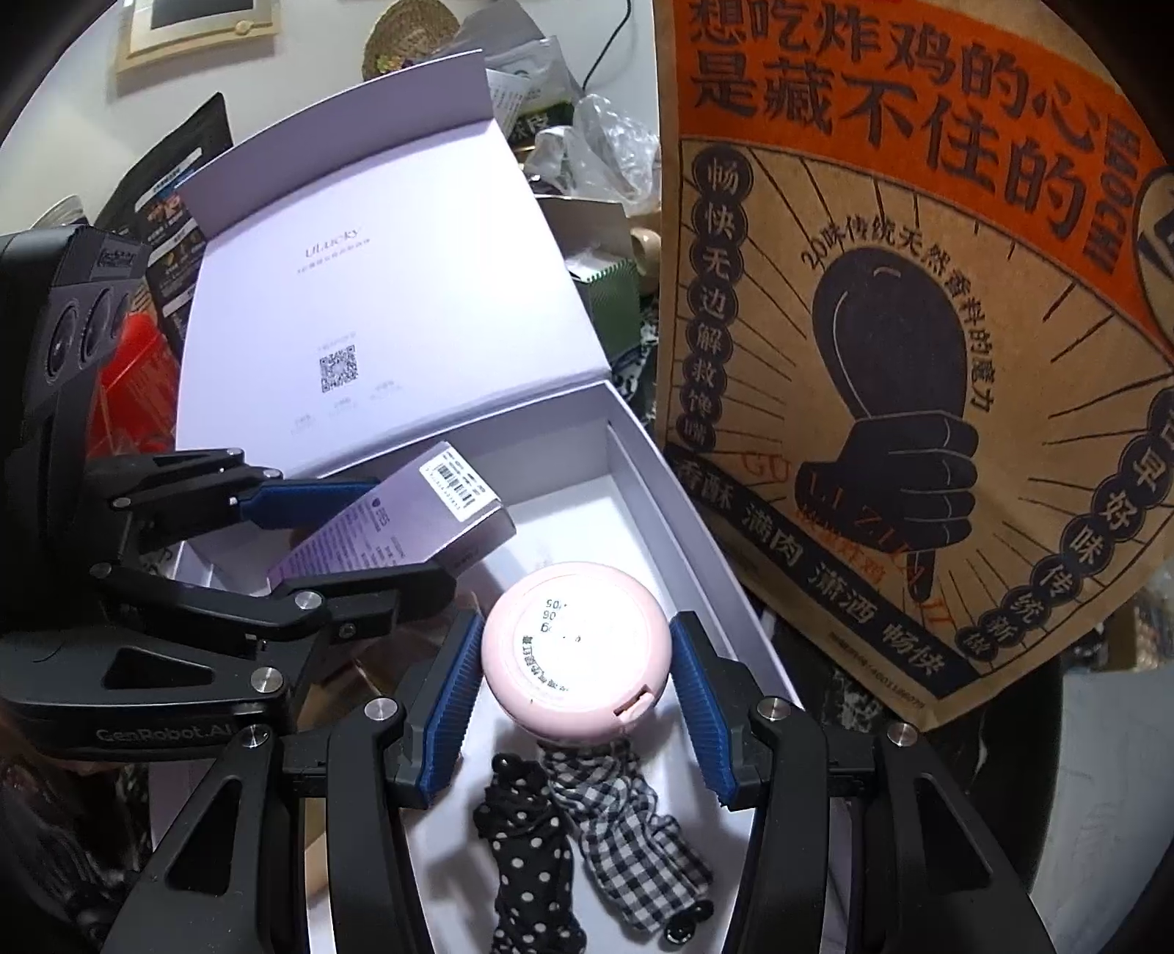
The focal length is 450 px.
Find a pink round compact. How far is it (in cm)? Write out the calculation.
Position in the image: (577, 647)
Endpoints: (482, 654), (671, 654)
Size in pixels = 671 - 482 = 189 px
Physical size: about 4.6 cm
Distance = focal length * physical size / size in pixels = 450 * 4.6 / 189 = 11.0 cm
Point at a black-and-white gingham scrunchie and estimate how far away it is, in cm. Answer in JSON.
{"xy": [637, 856], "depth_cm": 9.1}
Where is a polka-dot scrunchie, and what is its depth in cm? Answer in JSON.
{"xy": [519, 823], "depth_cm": 10.4}
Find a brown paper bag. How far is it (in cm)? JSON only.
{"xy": [915, 419], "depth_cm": 7.9}
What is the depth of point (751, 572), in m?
0.159
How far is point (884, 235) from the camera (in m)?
0.062
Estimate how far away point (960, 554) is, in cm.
8.1
